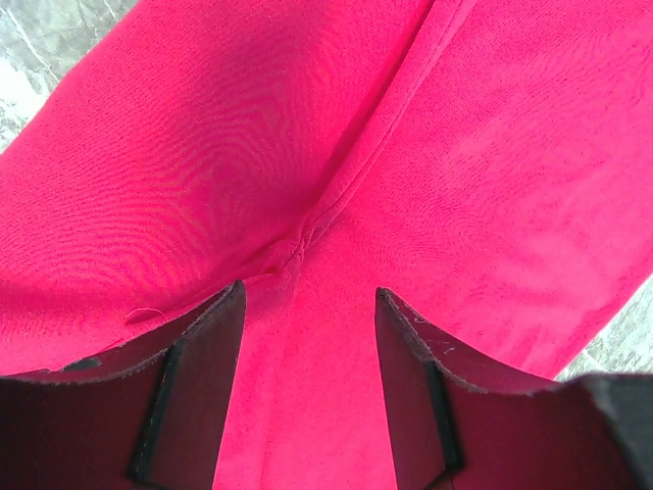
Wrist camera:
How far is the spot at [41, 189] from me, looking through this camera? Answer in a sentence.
The spot at [41, 189] sits about 14.0cm away.
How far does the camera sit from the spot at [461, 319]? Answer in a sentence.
I'd estimate 23.4cm.
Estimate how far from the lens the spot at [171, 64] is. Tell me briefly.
Roughly 14.3cm from the viewpoint.
